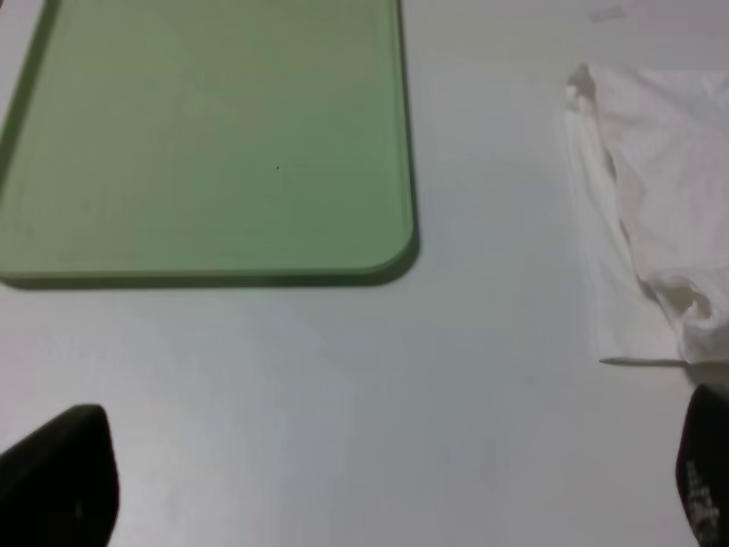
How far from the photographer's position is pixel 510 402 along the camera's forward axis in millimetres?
380

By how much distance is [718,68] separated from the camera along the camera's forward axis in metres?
0.528

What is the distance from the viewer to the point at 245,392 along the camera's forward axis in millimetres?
380

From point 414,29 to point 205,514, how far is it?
385mm

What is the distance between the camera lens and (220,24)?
0.534 meters

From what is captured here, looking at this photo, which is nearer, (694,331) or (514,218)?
(694,331)

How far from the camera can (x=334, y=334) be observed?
40.0 cm

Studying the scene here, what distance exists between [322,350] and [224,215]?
0.112 meters

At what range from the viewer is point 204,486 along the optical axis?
35.2cm

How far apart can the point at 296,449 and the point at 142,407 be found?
0.283ft

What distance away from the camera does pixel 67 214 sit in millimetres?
436

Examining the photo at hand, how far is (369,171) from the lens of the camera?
46.1 centimetres

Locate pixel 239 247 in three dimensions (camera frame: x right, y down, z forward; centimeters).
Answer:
(-7.6, -1.4, 42.6)

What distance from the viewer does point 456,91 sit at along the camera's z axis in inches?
19.99

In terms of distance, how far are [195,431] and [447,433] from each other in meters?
0.133

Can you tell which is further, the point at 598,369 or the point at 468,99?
the point at 468,99

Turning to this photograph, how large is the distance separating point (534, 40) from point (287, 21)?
19.1 cm

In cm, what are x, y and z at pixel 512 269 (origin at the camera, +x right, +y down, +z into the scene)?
(9.1, 0.0, 42.6)

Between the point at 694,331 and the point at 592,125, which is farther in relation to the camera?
the point at 592,125

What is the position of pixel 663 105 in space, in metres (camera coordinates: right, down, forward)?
(0.205, -0.112, 0.478)

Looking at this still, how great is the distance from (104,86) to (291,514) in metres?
0.329
